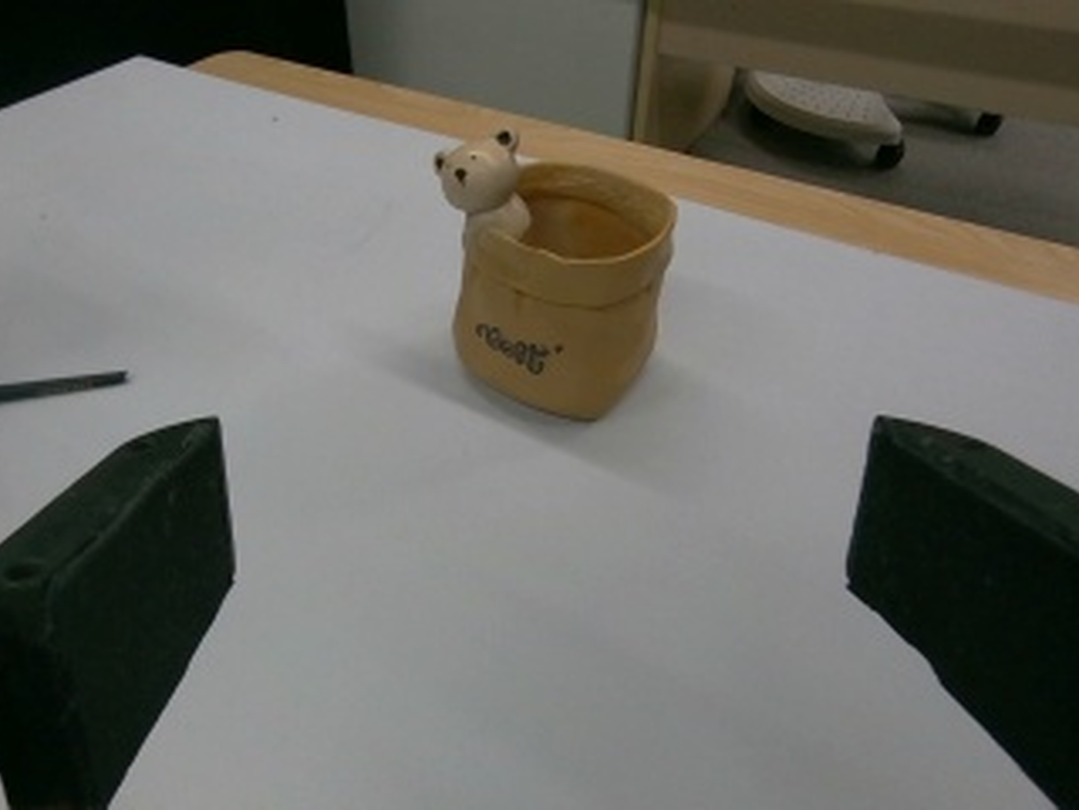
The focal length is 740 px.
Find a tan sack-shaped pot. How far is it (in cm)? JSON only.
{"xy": [568, 295], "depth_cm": 25.5}
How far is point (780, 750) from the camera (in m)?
0.201
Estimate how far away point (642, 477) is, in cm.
27.4
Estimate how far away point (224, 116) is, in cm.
53.5
